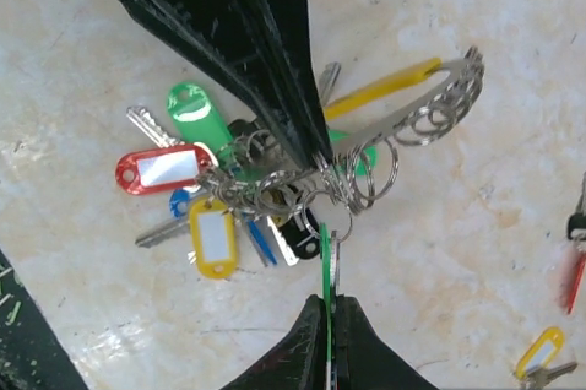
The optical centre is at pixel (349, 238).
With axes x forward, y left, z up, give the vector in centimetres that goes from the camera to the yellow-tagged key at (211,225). (26.1, 7.5, 0.7)
